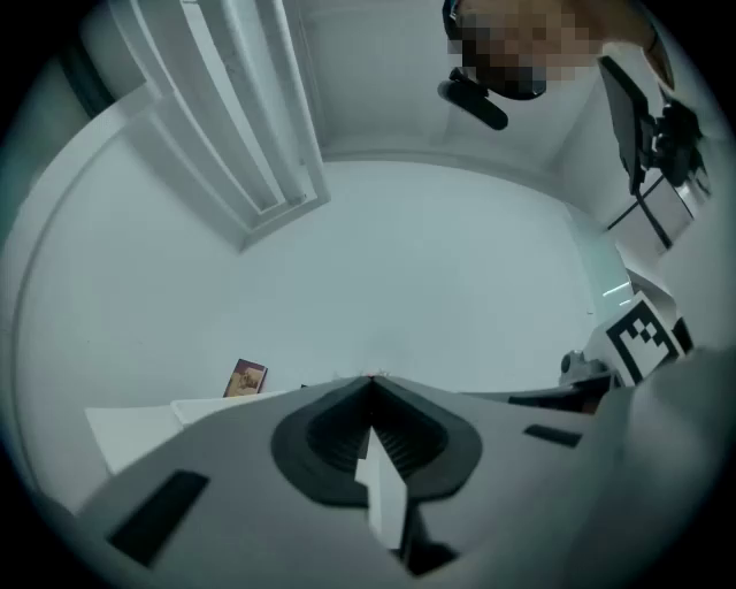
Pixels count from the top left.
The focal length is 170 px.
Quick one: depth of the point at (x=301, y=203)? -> 1100 millimeters
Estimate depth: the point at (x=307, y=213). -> 1061 millimeters
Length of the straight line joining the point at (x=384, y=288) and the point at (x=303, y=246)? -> 537 millimeters
